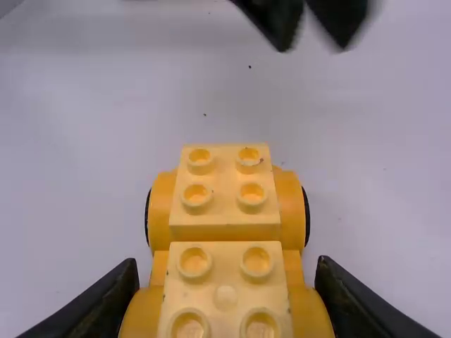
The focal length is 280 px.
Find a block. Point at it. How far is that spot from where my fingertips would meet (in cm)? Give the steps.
Where the fingertips would meet: at (228, 273), depth: about 9.5 cm
Block: at (226, 291), depth: about 6.9 cm
Ahead = object depth - fingertip depth = 6.9 - 9.5 = -2.6 cm
Right of the fingertips: about -0.1 cm
Down from the fingertips: about -0.5 cm
Total distance = sqrt(ahead^2 + right^2 + down^2) = sqrt((-2.6)^2 + (-0.1)^2 + (-0.5)^2) = 2.6 cm
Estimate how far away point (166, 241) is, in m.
0.095
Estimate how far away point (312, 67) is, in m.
0.222
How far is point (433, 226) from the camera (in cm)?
12.4
